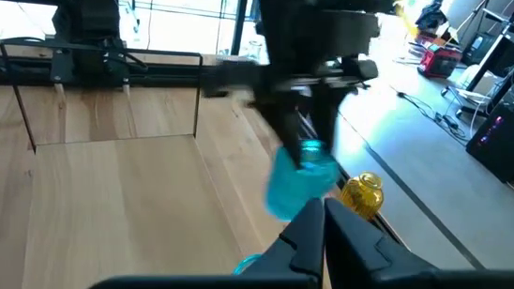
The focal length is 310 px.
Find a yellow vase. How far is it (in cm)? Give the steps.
Pixel: (362, 196)
Edges: (348, 182), (381, 204)
Span in the image = √((381 − 348)² + (204 − 182)²) = 40 px
Actual span ≈ 5.6 cm
Distance from the camera = focal length × actual span ÷ span in the image = 310 × 5.6 ÷ 40 = 43.4 cm
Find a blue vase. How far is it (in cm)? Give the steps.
Pixel: (295, 185)
Edges: (265, 199), (326, 152)
Span in the image = √((326 − 265)² + (199 − 152)²) = 77 px
Actual span ≈ 8.2 cm
Distance from the camera = focal length × actual span ÷ span in the image = 310 × 8.2 ÷ 77 = 33.0 cm
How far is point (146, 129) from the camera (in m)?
0.539
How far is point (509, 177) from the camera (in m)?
2.506
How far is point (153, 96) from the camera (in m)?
0.624
